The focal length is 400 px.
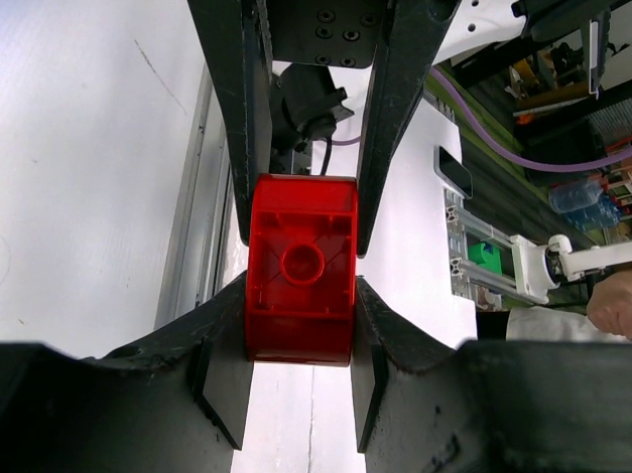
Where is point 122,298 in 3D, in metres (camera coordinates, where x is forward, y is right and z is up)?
(0.386, -0.190, -0.061)

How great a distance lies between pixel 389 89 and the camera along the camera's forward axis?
10.9cm

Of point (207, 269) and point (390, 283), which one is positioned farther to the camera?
point (390, 283)

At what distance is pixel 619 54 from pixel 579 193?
1.32m

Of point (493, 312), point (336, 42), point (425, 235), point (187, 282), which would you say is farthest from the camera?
point (493, 312)

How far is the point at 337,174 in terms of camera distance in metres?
0.65

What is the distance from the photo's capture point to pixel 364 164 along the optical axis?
0.12m

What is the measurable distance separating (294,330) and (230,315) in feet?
0.08

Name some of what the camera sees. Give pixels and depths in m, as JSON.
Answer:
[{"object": "red lego", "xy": [301, 276], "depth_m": 0.120}]

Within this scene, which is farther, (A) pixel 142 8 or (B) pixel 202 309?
(A) pixel 142 8

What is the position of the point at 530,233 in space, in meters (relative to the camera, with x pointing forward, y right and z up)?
(3.747, 2.051, 0.024)

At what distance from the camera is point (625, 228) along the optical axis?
14.253 feet

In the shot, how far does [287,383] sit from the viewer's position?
48.3cm

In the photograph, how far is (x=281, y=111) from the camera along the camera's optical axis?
1.635 ft

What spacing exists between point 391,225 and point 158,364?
2.199 ft

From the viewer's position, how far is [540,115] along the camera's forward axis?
4.05 m

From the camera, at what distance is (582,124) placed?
3780 millimetres

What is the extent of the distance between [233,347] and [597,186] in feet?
16.02
